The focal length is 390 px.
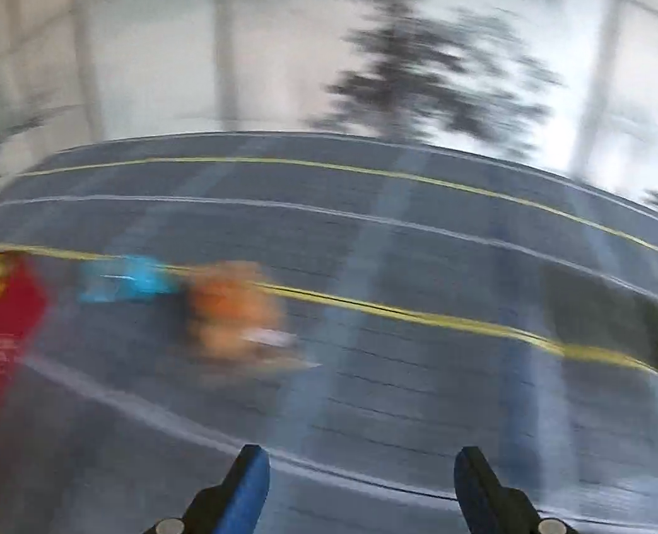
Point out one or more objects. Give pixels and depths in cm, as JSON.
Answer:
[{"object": "orange-brown bag", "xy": [235, 315], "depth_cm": 20.1}, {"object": "blue packet", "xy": [127, 285], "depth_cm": 23.8}]

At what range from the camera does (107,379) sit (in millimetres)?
187

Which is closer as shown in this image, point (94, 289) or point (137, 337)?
point (137, 337)

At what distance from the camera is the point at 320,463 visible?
0.487 feet

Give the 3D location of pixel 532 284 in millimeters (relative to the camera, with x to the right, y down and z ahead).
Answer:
(144, 7, 249)

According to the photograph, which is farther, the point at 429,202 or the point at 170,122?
the point at 170,122

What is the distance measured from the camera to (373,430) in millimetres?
161

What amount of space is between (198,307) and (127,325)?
0.200ft

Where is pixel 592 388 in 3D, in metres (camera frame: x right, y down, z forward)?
(0.146, 0.060, 0.171)

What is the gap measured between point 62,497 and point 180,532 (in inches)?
4.90

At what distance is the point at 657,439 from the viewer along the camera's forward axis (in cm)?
13.7

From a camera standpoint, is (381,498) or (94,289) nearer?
(381,498)

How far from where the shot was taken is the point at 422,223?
31.5cm

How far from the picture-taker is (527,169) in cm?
46.0

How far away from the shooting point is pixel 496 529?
0.06m

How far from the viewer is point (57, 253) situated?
31.1 cm

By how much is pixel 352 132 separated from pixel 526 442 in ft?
3.04

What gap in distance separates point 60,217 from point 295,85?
28.86 inches
